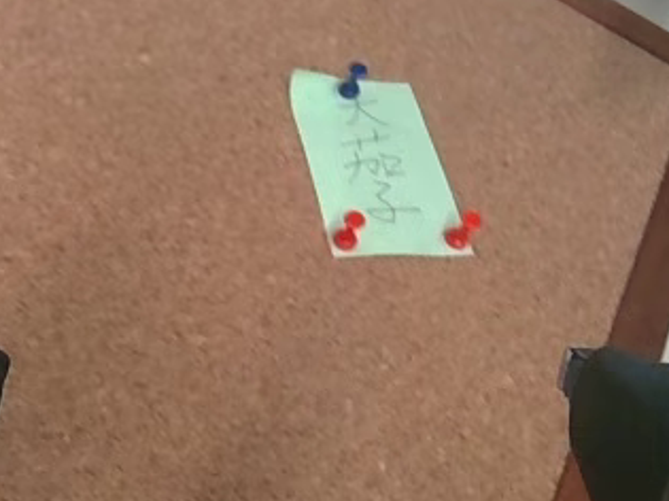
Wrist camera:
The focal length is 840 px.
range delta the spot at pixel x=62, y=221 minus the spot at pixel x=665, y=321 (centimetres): -6.4
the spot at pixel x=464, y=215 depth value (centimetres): 27.8
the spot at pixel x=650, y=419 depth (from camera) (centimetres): 8.6
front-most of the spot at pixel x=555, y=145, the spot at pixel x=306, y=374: spot at pixel x=306, y=374
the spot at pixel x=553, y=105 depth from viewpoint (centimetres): 34.4
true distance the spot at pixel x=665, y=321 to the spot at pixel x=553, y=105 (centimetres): 9.6
